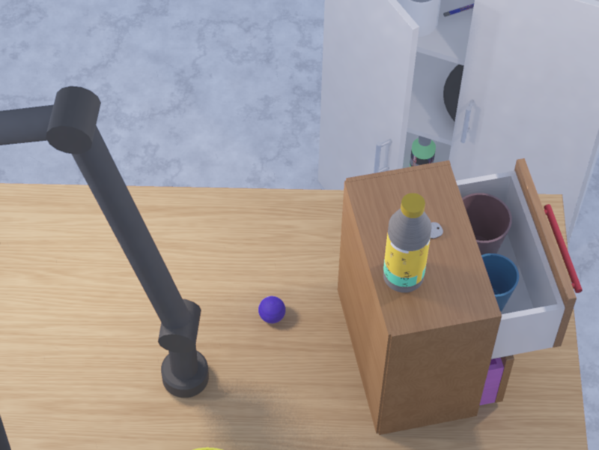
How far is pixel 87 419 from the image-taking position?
2203 mm

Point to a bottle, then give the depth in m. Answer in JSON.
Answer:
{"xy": [407, 245], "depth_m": 1.886}

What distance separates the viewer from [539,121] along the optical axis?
9.867 feet

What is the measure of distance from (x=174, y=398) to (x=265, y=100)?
1502 millimetres

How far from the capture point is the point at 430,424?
7.228ft

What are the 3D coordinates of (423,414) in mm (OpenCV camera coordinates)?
(182, 278, 2167)

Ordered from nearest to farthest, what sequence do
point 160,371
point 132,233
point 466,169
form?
1. point 132,233
2. point 160,371
3. point 466,169

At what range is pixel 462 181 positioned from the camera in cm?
212.8

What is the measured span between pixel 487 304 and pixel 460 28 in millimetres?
1160

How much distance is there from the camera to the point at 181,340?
82.06 inches

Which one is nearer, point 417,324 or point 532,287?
point 417,324

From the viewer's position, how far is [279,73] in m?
3.656

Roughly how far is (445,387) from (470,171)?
3.888 ft

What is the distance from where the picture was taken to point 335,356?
89.24 inches

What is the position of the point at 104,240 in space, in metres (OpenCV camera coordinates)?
(-0.315, 0.025, 2.379)

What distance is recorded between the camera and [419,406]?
2.143 metres

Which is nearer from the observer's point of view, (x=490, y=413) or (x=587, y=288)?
(x=490, y=413)

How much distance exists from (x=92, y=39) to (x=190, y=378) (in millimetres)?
1699
